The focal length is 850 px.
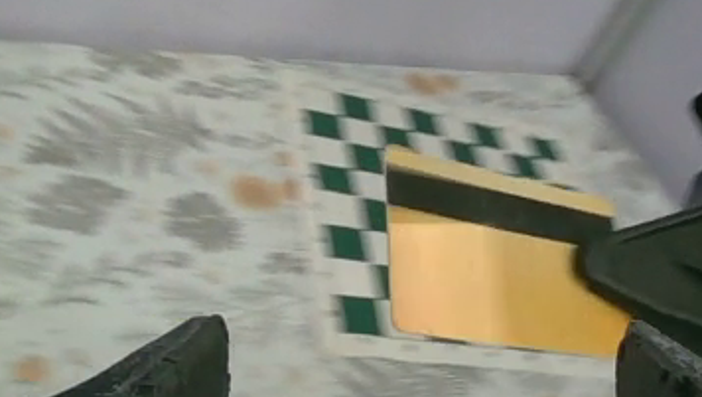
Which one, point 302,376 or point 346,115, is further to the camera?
point 346,115

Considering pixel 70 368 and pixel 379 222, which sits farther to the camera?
pixel 379 222

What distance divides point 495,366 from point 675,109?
0.473 meters

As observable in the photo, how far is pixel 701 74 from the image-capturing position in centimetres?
93.4

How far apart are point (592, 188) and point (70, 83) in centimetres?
52.5

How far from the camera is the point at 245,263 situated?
0.637 metres

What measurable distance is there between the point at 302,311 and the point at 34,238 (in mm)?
189

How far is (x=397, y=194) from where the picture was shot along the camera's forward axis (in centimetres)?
22.9

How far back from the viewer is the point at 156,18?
2.516ft

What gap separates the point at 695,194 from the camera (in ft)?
1.054

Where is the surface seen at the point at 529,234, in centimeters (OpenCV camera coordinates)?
(5.2, 1.0, 24.4)

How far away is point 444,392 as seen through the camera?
0.618 meters

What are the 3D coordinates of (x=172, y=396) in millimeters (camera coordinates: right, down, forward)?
(-24, 27, 119)

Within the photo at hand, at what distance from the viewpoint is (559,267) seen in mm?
243

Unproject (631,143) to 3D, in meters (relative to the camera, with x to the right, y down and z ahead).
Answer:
(0.347, -0.068, 1.019)

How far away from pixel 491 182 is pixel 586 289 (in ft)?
0.138

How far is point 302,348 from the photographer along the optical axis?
60.0 cm

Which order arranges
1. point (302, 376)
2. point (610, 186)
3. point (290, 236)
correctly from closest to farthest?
point (302, 376), point (290, 236), point (610, 186)

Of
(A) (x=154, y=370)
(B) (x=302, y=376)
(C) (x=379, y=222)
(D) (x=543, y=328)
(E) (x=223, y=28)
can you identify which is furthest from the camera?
(E) (x=223, y=28)

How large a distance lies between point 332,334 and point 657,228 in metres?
0.386

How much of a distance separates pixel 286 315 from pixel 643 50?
0.612 meters

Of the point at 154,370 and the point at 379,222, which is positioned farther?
the point at 379,222

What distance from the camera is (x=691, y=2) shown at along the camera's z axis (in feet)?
3.087
